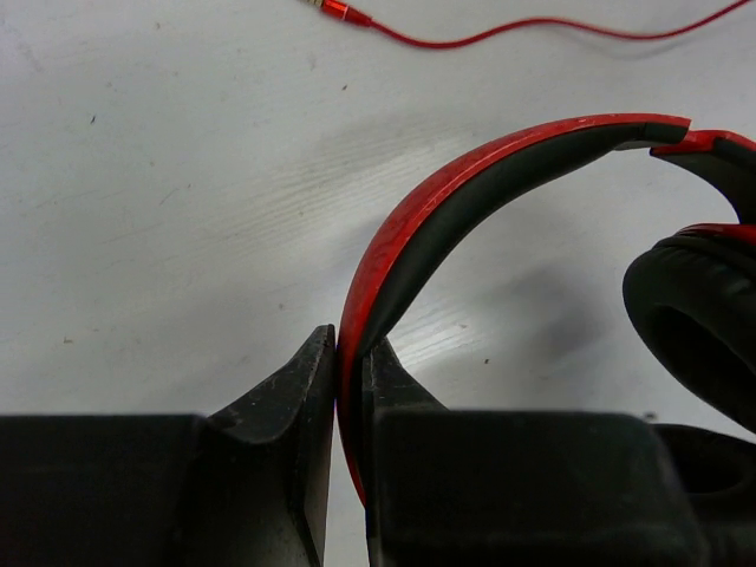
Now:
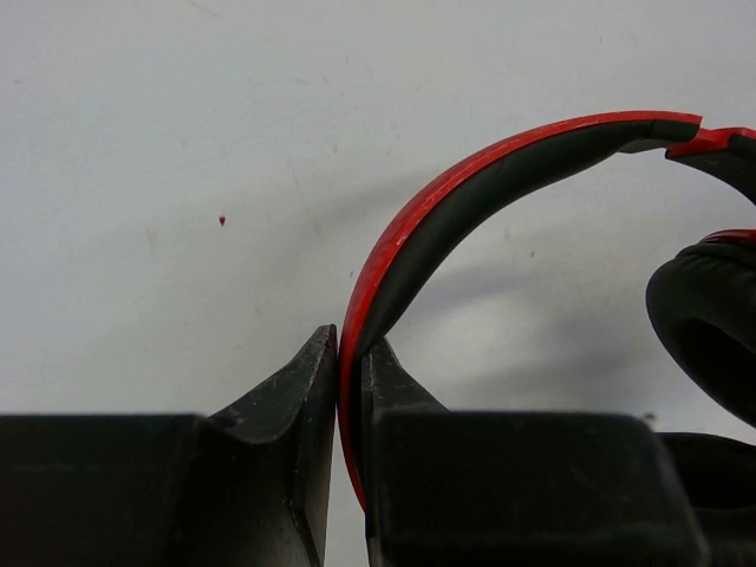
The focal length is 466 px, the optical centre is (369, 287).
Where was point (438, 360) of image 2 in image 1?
[229, 236]
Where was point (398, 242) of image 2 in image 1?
moved
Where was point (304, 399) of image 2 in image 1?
on the gripper
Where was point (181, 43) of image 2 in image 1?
out of view
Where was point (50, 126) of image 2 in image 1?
out of view
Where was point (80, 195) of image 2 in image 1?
out of view
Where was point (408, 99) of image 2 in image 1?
out of view
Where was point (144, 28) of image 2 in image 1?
out of view
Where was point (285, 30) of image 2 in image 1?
out of view
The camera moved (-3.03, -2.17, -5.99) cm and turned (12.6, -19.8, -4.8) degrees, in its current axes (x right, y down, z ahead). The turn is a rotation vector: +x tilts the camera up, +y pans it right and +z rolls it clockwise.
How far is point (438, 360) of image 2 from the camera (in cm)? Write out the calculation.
Match in image 1: (229, 236)
Lens distortion: small
With the camera's turn undone = (229, 236) rotated by (-12.6, 19.8, 4.8) degrees = (395, 335)
Shift in x = 395 − 438 = -43 px
Pixels from centre = 395 − 369 = 26 px
Depth = (focal length × move right − pixels from centre × move ahead) / shift = (466 × (-3.03) − 26 × (-5.99)) / (-43) = (-1411.98 − (-155.74)) / (-43) = -1256.24 / (-43) = 29.2 cm
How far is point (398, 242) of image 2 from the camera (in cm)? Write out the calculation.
Match in image 1: it moved, so can't triangulate
Estimated depth ≈ 11.7 cm
